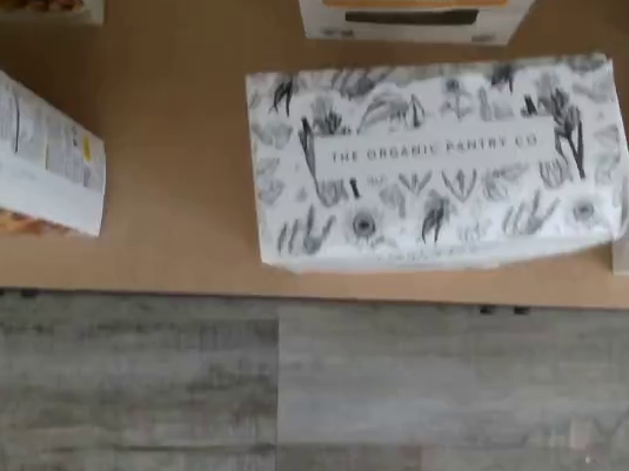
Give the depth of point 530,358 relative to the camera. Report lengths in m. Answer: approx. 0.477 meters
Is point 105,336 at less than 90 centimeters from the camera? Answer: yes
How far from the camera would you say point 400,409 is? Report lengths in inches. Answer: approx. 18.8 inches
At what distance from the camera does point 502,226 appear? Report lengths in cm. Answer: approx. 23.2 centimeters
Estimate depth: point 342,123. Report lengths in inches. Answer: approx. 9.2 inches
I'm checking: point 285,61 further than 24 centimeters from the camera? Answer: yes
